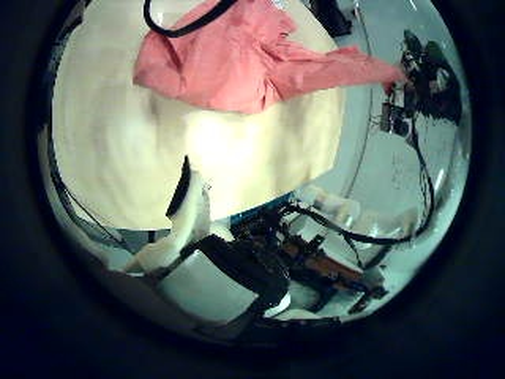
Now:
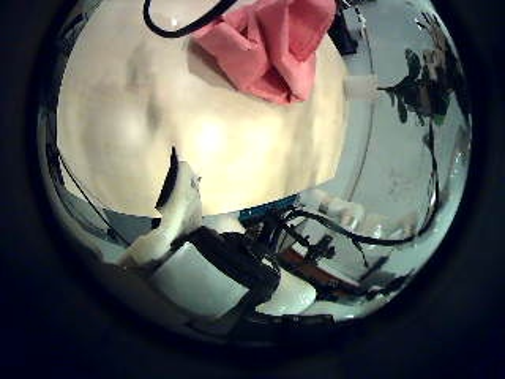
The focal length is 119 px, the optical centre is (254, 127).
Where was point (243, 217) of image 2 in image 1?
[237, 218]
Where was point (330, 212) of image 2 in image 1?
[325, 208]
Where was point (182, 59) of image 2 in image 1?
[136, 89]
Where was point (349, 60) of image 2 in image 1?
[342, 42]
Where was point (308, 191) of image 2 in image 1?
[304, 187]
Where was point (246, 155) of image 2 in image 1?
[224, 169]
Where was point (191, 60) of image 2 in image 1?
[145, 88]
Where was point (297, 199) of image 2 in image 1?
[292, 195]
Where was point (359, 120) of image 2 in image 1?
[358, 105]
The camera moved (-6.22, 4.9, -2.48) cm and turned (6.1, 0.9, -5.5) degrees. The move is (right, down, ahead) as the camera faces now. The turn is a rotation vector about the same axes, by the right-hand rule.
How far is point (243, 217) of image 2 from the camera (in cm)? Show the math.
Match in image 1: (237, 218)
Lens distortion: too large to triangulate
Estimated depth ≈ 35.1 cm
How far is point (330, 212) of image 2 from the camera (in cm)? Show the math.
Match in image 1: (325, 208)
Lens distortion: too large to triangulate
Estimated depth ≈ 37.9 cm
